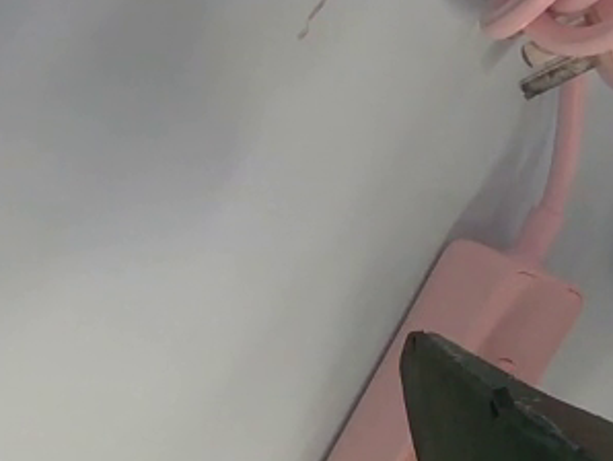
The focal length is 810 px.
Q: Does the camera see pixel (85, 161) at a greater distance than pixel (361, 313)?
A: No
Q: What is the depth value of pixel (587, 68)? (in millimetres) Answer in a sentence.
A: Pixel (587, 68) is at a depth of 230 mm.
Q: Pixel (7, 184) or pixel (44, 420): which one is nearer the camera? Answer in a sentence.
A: Comparing pixel (7, 184) with pixel (44, 420), the nearer to the camera is pixel (7, 184).
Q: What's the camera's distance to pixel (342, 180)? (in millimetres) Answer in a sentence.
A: The range from the camera to pixel (342, 180) is 233 mm.
